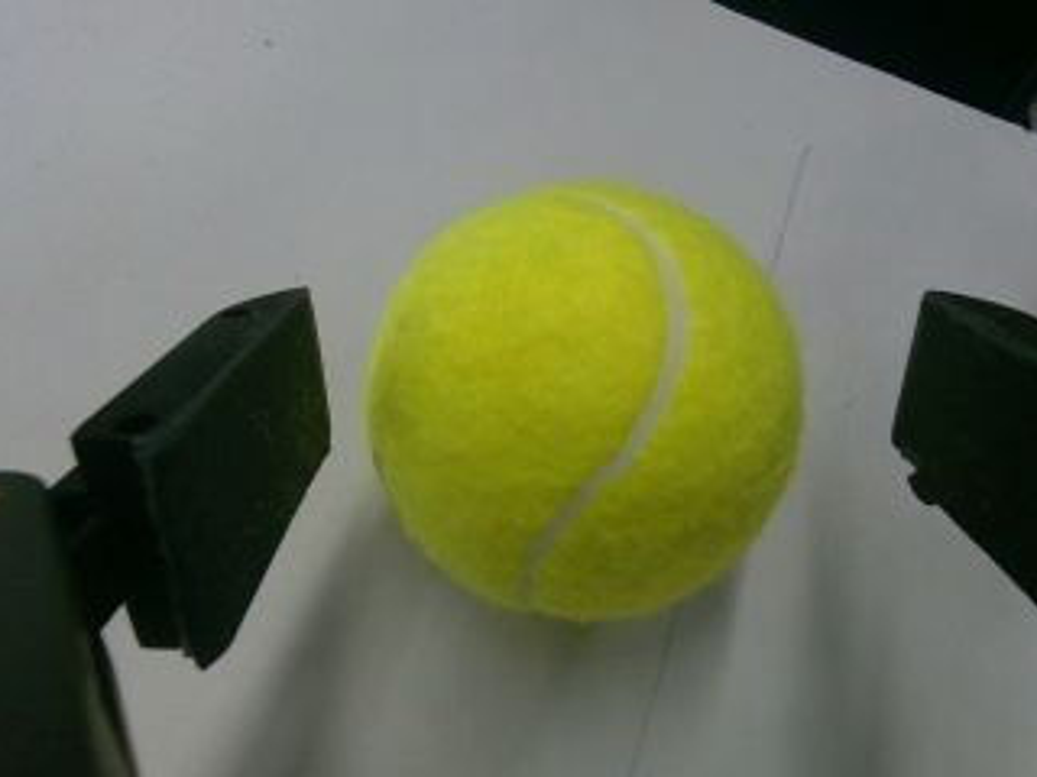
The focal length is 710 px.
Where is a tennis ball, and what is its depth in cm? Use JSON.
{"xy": [584, 396], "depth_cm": 8.1}
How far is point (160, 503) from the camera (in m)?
0.068
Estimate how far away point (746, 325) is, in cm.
9.0
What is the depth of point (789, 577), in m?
0.142
